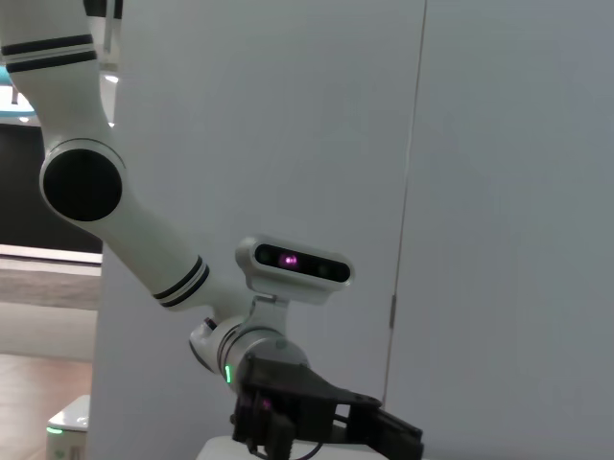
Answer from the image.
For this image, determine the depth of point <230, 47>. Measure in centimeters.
67.0 centimeters
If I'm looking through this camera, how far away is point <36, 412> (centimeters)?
225.4 centimeters
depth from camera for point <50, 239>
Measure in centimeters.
418.6 centimeters
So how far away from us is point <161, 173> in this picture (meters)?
0.680 meters
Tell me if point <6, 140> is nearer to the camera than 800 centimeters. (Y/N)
Y
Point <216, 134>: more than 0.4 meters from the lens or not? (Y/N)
Y
